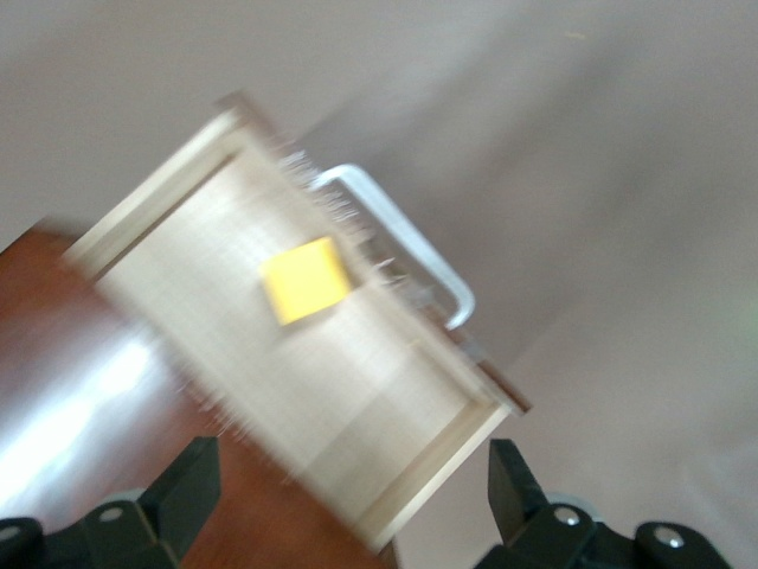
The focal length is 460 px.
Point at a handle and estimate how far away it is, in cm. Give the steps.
Location: (364, 189)
Endpoints: (330, 169), (469, 315)
Span in pixels = sqrt((469 - 330)**2 + (315 - 169)**2) = 202 px
True span ~ 22.9 cm
Depth = focal length * true span / span in pixels = 460 * 22.9 / 202 = 52.1 cm
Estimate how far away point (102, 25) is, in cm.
47.9
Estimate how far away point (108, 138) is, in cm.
48.3
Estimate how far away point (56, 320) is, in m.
0.28
